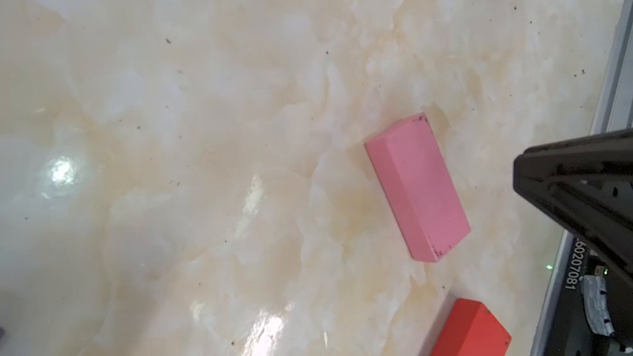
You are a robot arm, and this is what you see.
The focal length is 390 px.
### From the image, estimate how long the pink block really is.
close to 6.1 centimetres

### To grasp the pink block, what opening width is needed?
Around 3.2 centimetres across.

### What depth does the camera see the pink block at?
Estimated at 17.4 centimetres.

